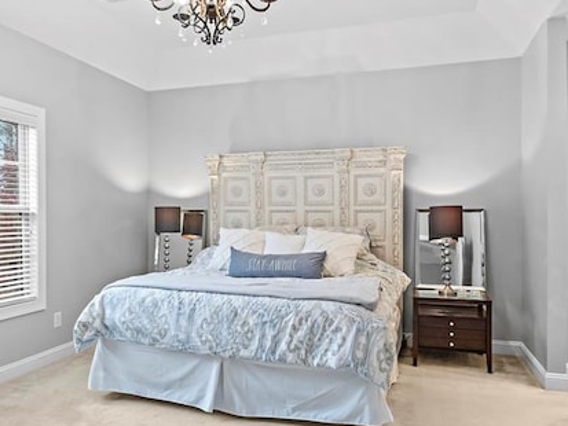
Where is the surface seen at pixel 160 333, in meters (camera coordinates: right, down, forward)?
(-0.78, 0.75, 3.10)

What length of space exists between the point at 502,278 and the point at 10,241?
415 centimetres

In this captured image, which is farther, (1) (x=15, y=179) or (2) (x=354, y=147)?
(2) (x=354, y=147)

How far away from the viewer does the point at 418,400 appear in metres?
3.38

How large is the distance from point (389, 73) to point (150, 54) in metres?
2.41

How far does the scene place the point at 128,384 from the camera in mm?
3239

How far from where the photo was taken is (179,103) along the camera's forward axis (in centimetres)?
548

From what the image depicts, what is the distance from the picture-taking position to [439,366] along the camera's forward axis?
4.18 m

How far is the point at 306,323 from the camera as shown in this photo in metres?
2.88

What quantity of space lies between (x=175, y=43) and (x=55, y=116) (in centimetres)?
156

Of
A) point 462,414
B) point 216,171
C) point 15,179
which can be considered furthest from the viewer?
point 216,171

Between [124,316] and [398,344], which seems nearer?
[124,316]

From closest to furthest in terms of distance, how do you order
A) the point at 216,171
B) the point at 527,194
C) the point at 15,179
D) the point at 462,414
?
the point at 462,414, the point at 15,179, the point at 527,194, the point at 216,171

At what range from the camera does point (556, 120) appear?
384cm

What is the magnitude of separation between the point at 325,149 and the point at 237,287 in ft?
7.46

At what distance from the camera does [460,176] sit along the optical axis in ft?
15.7

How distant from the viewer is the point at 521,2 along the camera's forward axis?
12.7 ft

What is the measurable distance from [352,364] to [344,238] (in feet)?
5.56

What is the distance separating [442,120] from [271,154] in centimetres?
161

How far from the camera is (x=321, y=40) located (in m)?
4.96

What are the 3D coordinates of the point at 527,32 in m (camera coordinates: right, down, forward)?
(1.91, -1.42, 4.25)

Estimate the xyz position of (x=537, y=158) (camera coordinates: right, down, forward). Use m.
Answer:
(1.95, -0.42, 4.15)
